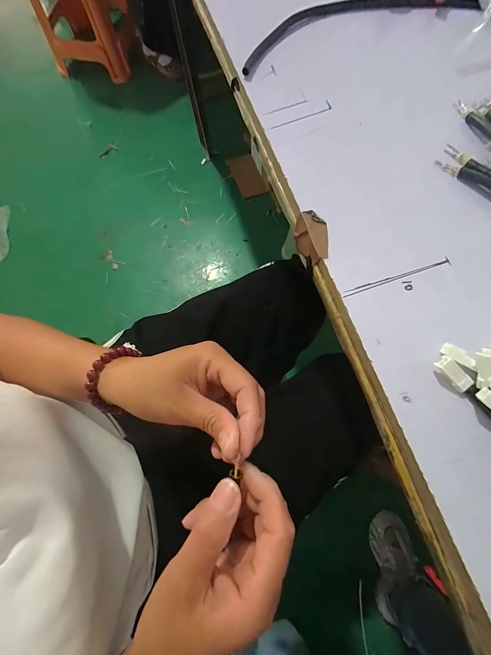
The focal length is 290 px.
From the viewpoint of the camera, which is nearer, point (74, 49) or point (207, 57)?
point (207, 57)

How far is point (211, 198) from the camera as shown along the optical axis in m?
1.197

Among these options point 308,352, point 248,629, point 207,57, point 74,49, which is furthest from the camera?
point 74,49

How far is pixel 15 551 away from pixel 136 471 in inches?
4.99

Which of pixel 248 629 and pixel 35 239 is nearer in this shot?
pixel 248 629

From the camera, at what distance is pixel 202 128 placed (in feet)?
3.934

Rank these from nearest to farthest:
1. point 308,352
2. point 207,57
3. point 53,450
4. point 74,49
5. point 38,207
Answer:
point 53,450
point 308,352
point 207,57
point 74,49
point 38,207

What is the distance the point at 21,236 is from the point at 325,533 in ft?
6.541

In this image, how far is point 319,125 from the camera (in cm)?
30.2

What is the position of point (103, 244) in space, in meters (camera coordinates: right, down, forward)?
(-0.841, -0.495, 1.723)

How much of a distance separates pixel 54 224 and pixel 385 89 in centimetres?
178.7

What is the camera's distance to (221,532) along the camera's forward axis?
0.550 feet

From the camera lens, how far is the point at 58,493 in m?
0.206

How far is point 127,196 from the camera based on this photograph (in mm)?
1513

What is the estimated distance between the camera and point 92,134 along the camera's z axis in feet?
4.415

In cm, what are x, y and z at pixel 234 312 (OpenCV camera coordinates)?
(-1.6, -2.4, 43.9)

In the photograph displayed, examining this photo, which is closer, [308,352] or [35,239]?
[308,352]

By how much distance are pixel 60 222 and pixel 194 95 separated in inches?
39.89

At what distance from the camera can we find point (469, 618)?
0.643 feet

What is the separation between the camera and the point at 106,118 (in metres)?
1.324

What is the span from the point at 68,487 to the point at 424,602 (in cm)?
87.7

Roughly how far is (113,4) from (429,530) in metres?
2.130

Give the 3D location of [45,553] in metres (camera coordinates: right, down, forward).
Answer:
(-0.122, 0.138, 0.184)
